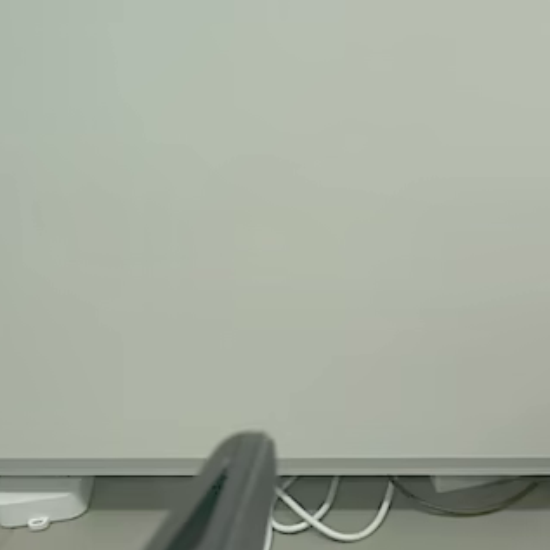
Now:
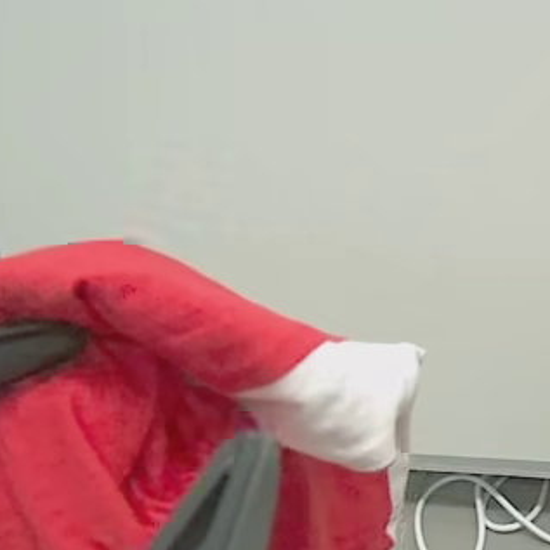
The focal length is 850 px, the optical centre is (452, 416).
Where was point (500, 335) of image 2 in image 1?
[270, 332]
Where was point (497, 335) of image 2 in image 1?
[266, 332]
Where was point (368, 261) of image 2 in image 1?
[123, 258]
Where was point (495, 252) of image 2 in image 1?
[256, 247]
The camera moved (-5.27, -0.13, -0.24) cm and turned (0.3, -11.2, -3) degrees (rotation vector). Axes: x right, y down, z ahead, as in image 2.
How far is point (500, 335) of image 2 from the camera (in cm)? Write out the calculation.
In image 1: (270, 332)
Lens distortion: small
With the camera's turn undone = (270, 332) rotated by (-0.3, 11.2, 3) degrees = (443, 333)
Shift in x = 443 − 500 = -57 px
Pixels from centre = 443 − 452 = -9 px
Depth = (focal length × move right − pixels from centre × move ahead) ÷ shift = (850 × (-5.27) − (-9) × (-0.24)) ÷ (-57) = (-4479.5 − 2.16) ÷ (-57) = -4481.66 ÷ (-57) = 78.6 cm
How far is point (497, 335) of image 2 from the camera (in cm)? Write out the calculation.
In image 1: (266, 332)
Lens distortion: small
With the camera's turn undone = (266, 332) rotated by (-0.3, 11.2, 3) degrees = (439, 333)
Shift in x = 439 − 497 = -58 px
Pixels from centre = 439 − 452 = -13 px
Depth = (focal length × move right − pixels from centre × move ahead) ÷ shift = (850 × (-5.27) − (-13) × (-0.24)) ÷ (-58) = (-4479.5 − 3.12) ÷ (-58) = -4482.62 ÷ (-58) = 77.3 cm
